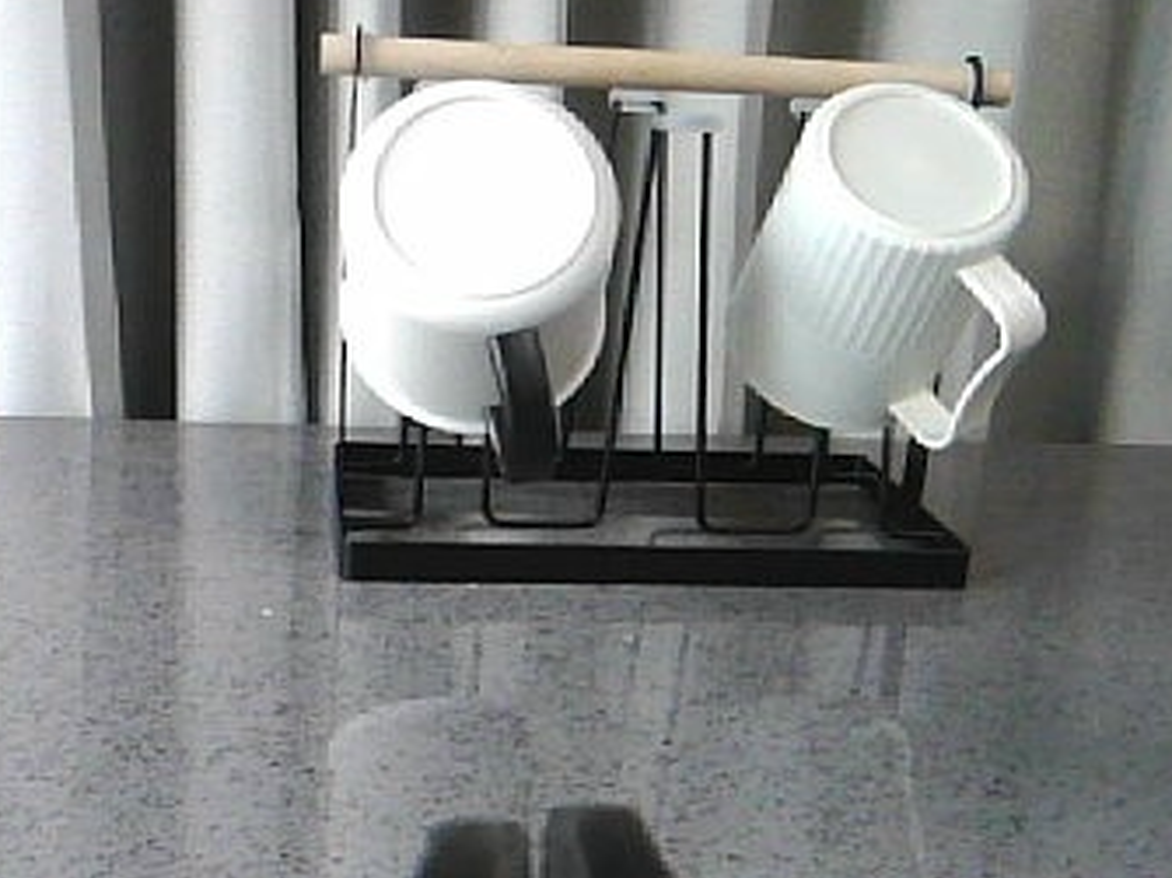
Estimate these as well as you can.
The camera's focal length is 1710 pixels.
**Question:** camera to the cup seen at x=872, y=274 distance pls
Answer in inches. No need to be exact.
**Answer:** 22 in, roughly.

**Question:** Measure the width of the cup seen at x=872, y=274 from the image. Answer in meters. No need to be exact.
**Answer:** Best guess: 0.10 m.

